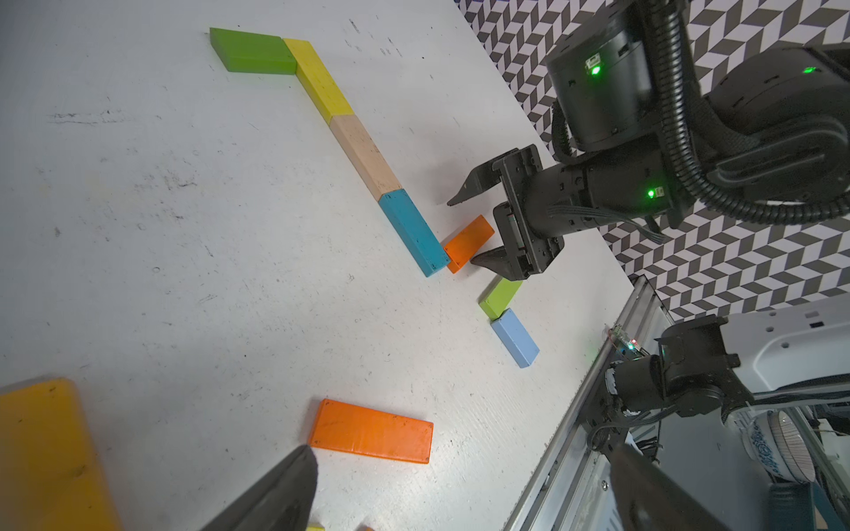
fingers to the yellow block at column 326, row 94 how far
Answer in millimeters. The gap is 342 mm.
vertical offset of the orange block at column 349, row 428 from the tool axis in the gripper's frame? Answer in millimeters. It's 93 mm down in the gripper's frame.
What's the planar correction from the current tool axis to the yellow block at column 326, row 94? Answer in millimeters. You'd move 127 mm left and 112 mm up.
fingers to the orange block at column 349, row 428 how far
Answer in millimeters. The gap is 142 mm.
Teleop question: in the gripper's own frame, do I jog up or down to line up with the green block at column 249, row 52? It's up.
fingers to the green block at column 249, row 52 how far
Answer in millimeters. The gap is 356 mm.
